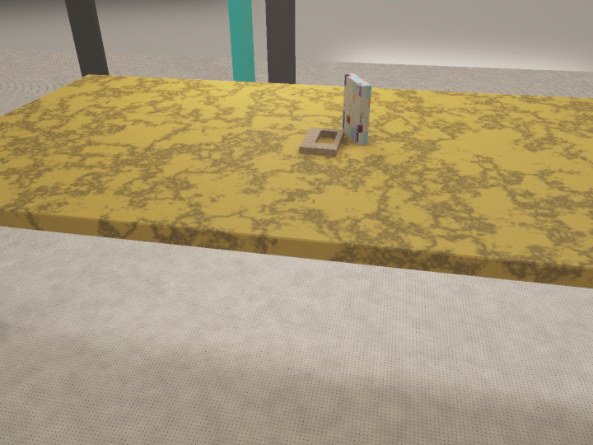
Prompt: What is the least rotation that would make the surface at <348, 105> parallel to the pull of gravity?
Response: 0°

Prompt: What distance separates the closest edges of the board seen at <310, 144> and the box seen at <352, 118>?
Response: 0.3 inches

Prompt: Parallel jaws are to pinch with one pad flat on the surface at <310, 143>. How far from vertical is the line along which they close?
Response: 1°

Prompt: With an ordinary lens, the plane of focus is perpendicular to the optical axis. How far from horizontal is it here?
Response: 59°

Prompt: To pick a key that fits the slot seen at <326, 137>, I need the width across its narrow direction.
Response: 1.3 inches

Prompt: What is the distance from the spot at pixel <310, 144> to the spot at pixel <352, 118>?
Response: 3.9 inches

